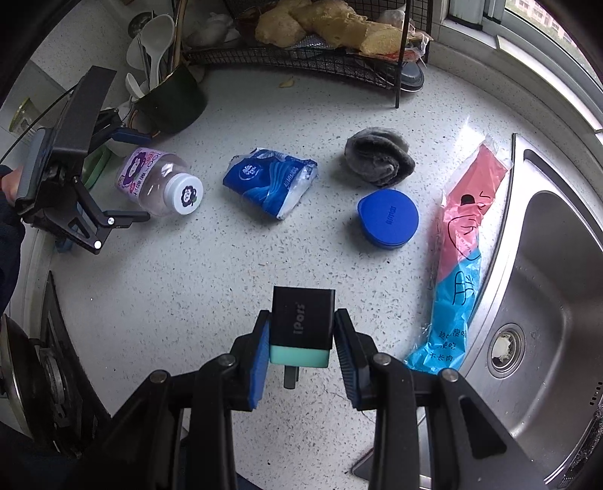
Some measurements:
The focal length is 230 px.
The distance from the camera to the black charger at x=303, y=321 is 0.10 meters.
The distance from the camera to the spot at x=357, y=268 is 0.17 meters.
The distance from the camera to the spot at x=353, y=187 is 0.18 meters.
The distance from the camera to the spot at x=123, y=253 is 0.23 meters.
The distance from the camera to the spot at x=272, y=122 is 0.22 meters.
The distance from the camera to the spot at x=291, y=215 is 0.19 meters.
